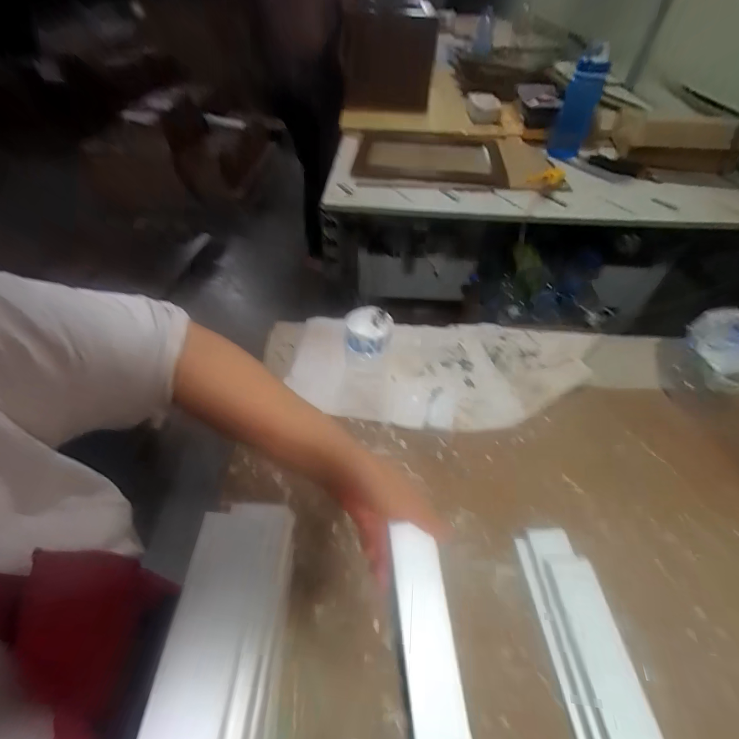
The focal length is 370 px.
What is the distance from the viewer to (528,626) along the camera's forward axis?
352mm

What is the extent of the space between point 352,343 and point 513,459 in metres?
0.266

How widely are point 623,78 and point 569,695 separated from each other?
227.4cm

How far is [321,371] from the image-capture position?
0.569 m

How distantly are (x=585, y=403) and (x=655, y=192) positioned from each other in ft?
2.924

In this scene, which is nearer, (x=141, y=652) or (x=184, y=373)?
(x=141, y=652)

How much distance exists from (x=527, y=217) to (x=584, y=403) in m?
0.654

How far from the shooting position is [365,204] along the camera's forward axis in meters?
1.042

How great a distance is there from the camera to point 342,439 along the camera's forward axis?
0.330 meters

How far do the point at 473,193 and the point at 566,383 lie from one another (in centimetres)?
76.4

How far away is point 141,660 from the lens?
7.91 inches

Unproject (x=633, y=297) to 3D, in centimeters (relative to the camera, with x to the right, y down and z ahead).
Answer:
(105.8, -29.0, 146.8)

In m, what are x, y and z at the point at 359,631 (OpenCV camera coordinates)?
(-0.010, 0.253, 0.352)

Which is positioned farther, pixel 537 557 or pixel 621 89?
pixel 621 89

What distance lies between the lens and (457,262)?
139.9 centimetres

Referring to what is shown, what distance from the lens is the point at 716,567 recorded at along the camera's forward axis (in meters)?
0.395

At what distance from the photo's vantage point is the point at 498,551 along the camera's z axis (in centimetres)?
40.0

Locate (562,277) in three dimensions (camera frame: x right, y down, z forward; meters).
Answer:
(0.643, -0.306, 1.217)

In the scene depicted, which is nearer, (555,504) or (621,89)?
(555,504)

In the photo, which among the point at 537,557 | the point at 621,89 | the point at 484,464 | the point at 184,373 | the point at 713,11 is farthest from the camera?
the point at 621,89

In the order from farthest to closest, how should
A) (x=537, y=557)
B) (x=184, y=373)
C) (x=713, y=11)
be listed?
(x=713, y=11)
(x=537, y=557)
(x=184, y=373)

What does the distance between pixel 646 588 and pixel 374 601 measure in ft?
0.939

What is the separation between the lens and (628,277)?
1408 mm
